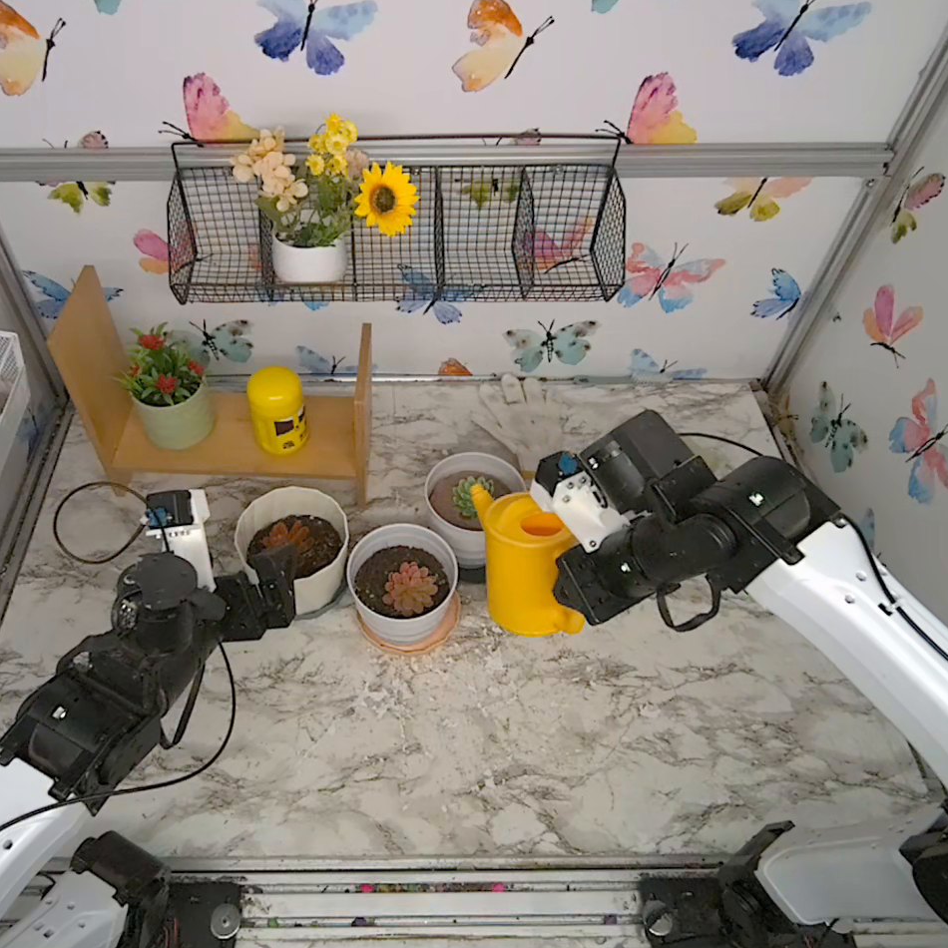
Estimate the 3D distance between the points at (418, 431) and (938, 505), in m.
0.68
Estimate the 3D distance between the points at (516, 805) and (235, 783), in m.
0.31
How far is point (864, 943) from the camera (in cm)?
74.3
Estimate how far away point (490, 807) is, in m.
0.83
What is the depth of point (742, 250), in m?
1.06
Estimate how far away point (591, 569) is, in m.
0.64
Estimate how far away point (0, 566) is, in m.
1.08
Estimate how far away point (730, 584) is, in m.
0.50
